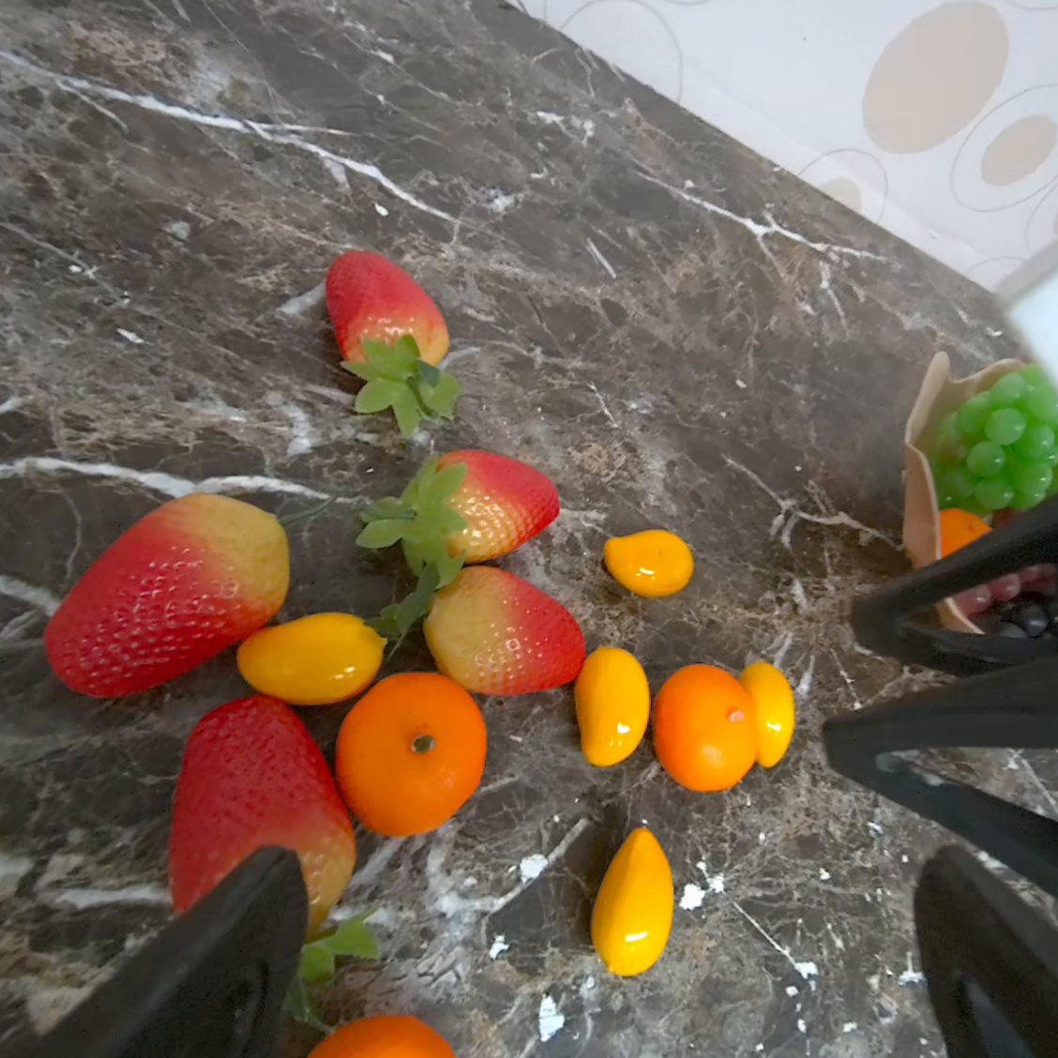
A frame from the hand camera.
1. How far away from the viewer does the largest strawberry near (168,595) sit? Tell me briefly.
The depth is 16cm.
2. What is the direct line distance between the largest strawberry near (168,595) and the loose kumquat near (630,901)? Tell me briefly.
roughly 16cm
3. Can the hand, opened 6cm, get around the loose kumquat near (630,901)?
yep
